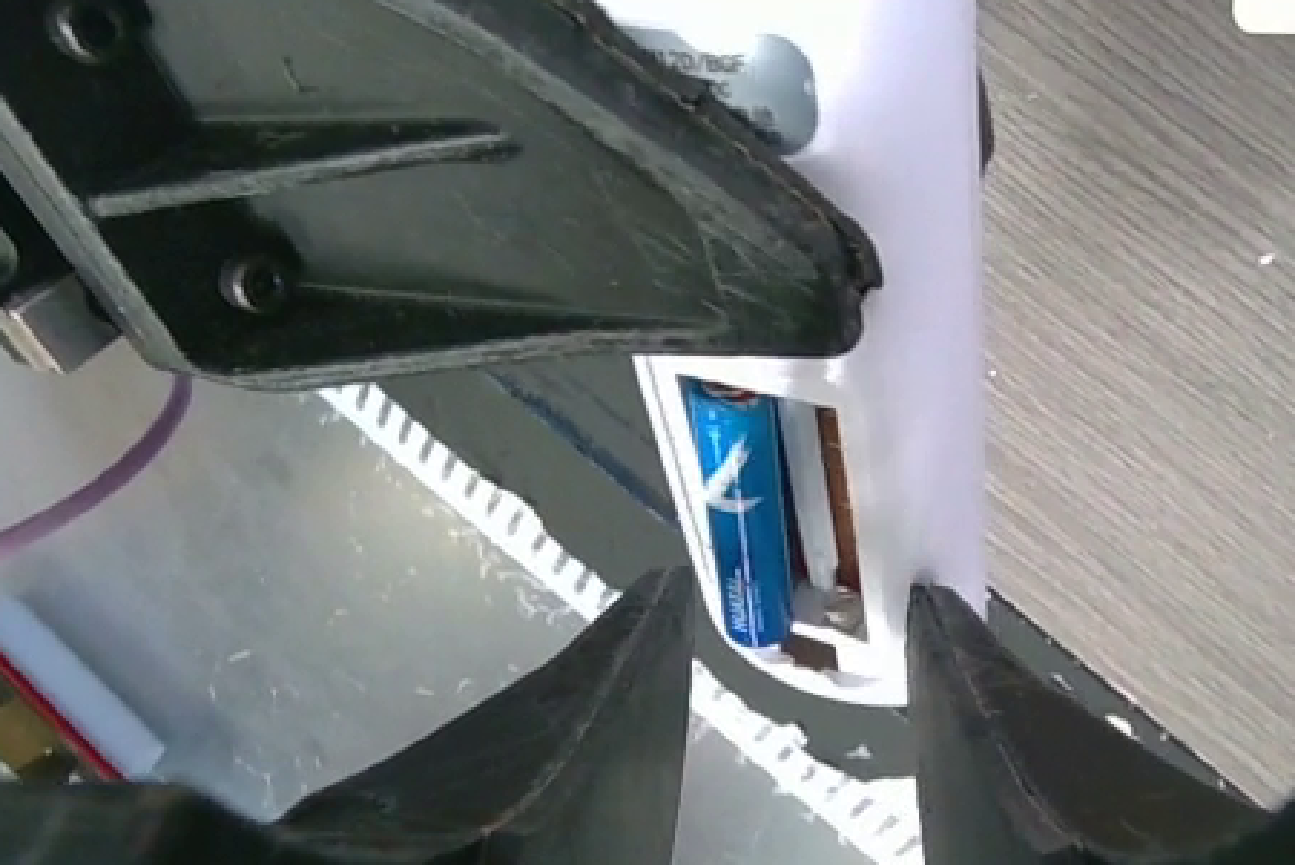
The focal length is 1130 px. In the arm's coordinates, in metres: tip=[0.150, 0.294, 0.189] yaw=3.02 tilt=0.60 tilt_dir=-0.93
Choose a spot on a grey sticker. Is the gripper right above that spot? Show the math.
Grey sticker: pixel (765, 81)
Where the gripper would land: (813, 578)
Offset right in the image ≈ 0.008 m (measured parallel to the ground, though from here the point appears left of the landing spot)
Offset up in the image ≈ 0.068 m
Image right, in the arm's axes = (cos(yaw), sin(yaw)) = (cos(3.02), sin(3.02)) = (-0.993, 0.121)
Image up, in the arm's axes = (-sin(yaw), cos(yaw)) = (-0.121, -0.993)
Move = offset right · image right + offset up · image up = 0.008 · (-0.993, 0.121) + 0.068 · (-0.121, -0.993) = (-0.016, -0.067) m
New position = tip + move = (0.150, 0.294) + (-0.016, -0.067) = (0.134, 0.227) m
Distance to move = √((-0.016)² + (-0.067)²) = 0.069 m
Lined up (within 0.02 m)? 0.069 ≥ 0.02, so no
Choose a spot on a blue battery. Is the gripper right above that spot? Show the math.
Blue battery: pixel (733, 421)
Where the gripper would land: (813, 578)
Offset right in the image ≈ -0.005 m
Offset up in the image ≈ 0.028 m
Image right, in the arm's axes = (cos(yaw), sin(yaw)) = (cos(3.02), sin(3.02)) = (-0.993, 0.121)
Image up, in the arm's axes = (-sin(yaw), cos(yaw)) = (-0.121, -0.993)
Move = offset right · image right + offset up · image up = -0.005 · (-0.993, 0.121) + 0.028 · (-0.121, -0.993) = (0.002, -0.028) m
New position = tip + move = (0.150, 0.294) + (0.002, -0.028) = (0.152, 0.266) m
Distance to move = √(0.002² + (-0.028)²) = 0.028 m
Lined up (within 0.02 m)? 0.028 ≥ 0.02, so no
